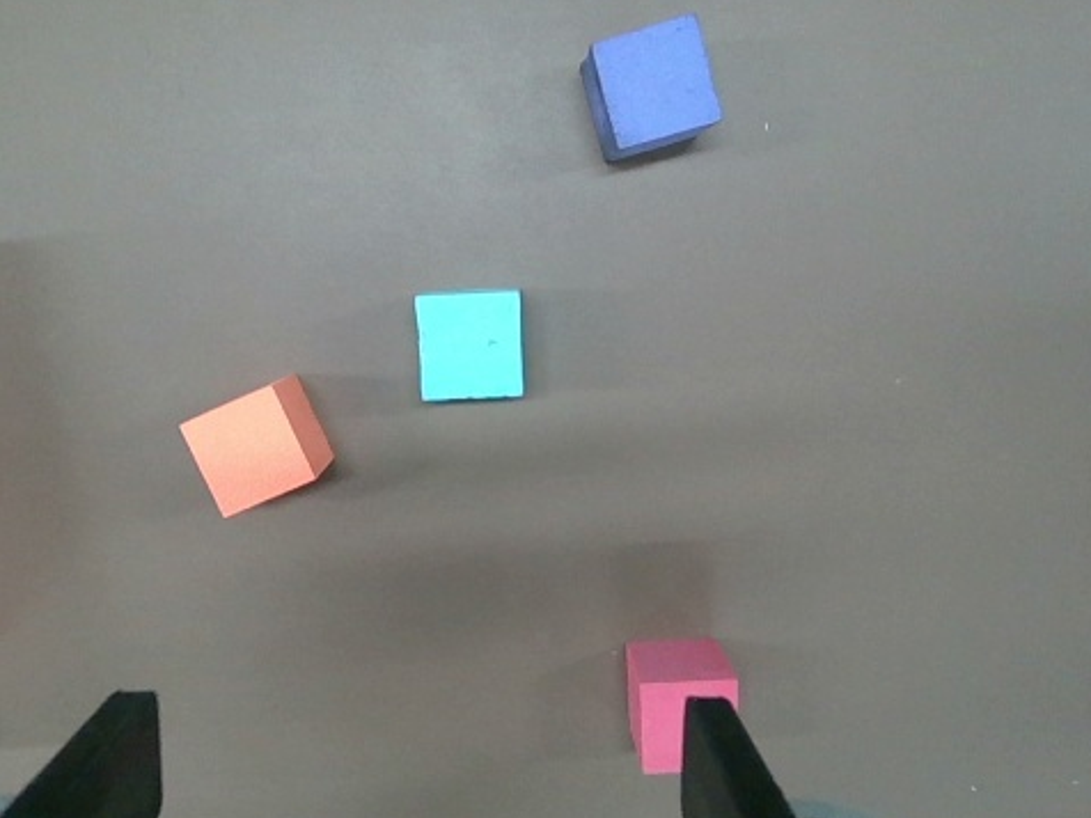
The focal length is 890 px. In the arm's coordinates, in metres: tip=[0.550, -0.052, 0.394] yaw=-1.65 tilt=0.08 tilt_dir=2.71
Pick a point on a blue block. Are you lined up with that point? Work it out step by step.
Blue block: at (649, 83)
Spot straight below the gripper: (479, 395)
Gap right in the image ≈ 0.095 m
Gap up in the image ≈ 0.168 m
Image right, in the arm's axes = (cos(yaw), sin(yaw)) = (cos(-1.65), sin(-1.65)) = (-0.079, -0.997)
Image up, in the arm's axes = (-sin(yaw), cos(yaw)) = (0.997, -0.079)
Move = gap right × image right + gap up × image up = 0.095 × (-0.079, -0.997) + 0.168 × (0.997, -0.079) = (0.160, -0.108) m
New position = tip + move = (0.550, -0.052) + (0.160, -0.108) = (0.710, -0.160) m
Length of the move = √(0.160² + (-0.108)²) = 0.193 m
Lined up (within 0.02 m)? 0.193 ≥ 0.02, so no
